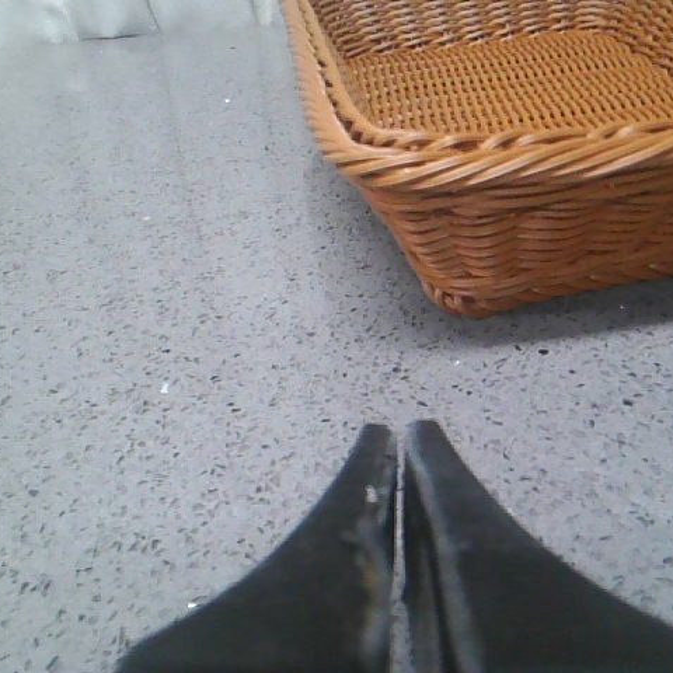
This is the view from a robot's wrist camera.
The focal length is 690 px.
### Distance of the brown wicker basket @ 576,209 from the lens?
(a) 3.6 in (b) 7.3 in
b

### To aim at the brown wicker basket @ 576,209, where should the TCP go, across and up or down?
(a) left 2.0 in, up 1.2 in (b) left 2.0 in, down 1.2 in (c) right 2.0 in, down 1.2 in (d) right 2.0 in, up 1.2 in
d

